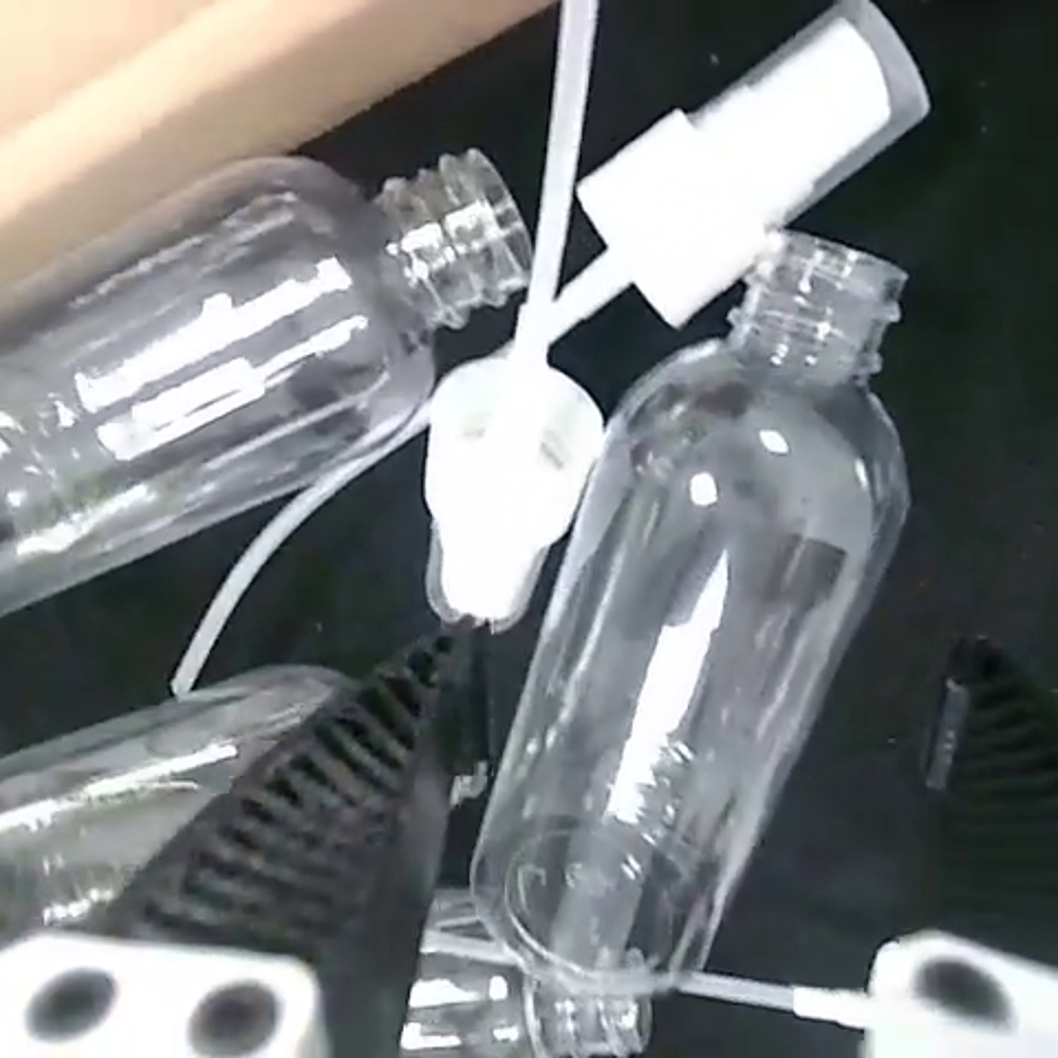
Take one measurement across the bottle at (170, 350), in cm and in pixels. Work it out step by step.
Real size ≈ 4.2 cm
Endpoints: (120, 232), (238, 510)
Apparent size = √((238 - 120)² + (510 - 232)²) = 302 px
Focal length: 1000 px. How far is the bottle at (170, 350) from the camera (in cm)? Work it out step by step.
Distance = focal length × real size / apparent size = 1000 × 4.2 / 302 = 13.9 cm
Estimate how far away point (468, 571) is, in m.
0.153
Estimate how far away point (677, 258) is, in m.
0.133
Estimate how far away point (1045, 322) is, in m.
0.143
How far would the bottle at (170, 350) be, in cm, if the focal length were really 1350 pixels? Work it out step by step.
Distance = focal length × real size / apparent size = 1350 × 4.2 / 302 = 18.8 cm
